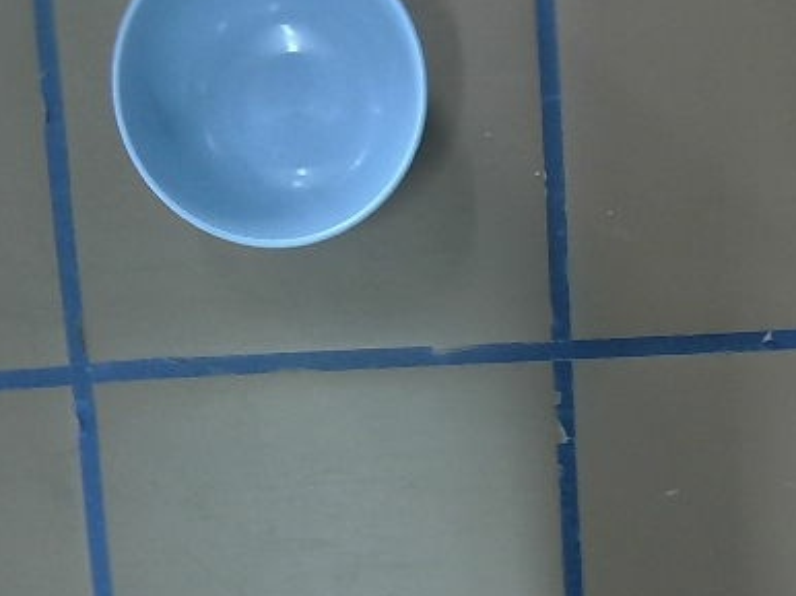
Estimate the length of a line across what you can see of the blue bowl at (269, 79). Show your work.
Physical size ≈ 13.4 cm
Opposite edges: (112, 86), (425, 86)
Apparent size = 425 - 112 = 313 px
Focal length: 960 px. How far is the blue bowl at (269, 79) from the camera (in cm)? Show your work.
Distance = focal length × physical size / apparent size = 960 × 13.4 / 313 = 41.1 cm
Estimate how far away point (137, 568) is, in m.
0.490
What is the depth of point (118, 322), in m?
0.477
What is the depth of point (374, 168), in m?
0.439
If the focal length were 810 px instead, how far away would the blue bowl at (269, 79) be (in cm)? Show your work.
Distance = focal length × physical size / apparent size = 810 × 13.4 / 313 = 34.7 cm
